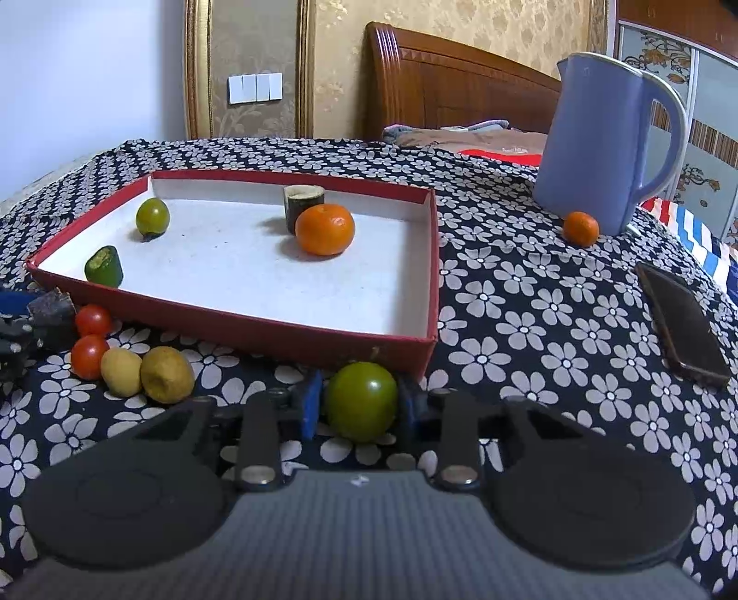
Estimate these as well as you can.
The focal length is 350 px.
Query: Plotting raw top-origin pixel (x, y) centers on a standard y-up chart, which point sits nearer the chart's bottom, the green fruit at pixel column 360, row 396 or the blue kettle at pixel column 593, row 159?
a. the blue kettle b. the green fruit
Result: a. the blue kettle
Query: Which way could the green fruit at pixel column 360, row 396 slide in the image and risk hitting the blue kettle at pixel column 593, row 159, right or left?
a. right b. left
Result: a. right
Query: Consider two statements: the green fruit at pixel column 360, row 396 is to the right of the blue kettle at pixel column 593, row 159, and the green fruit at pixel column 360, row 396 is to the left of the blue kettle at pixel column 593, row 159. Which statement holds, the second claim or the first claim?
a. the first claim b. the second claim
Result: b. the second claim
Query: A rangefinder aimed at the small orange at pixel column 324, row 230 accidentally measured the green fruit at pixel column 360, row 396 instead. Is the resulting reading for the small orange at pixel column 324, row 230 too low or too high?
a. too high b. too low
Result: b. too low
